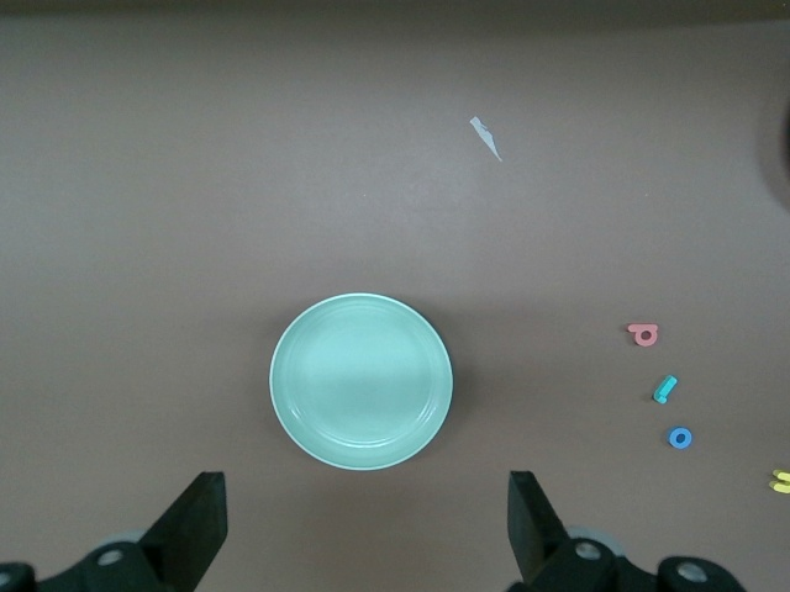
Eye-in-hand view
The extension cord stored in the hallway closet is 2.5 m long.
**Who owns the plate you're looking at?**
I can't tell who owns the plate from a photo.

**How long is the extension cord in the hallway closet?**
The extension cord in the hallway closet is 2.5 m long.

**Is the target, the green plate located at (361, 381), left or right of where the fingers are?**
Left.

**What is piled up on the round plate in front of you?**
Nothing, the plate is empty.

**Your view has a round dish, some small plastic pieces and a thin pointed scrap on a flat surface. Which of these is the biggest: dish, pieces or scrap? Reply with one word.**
Dish

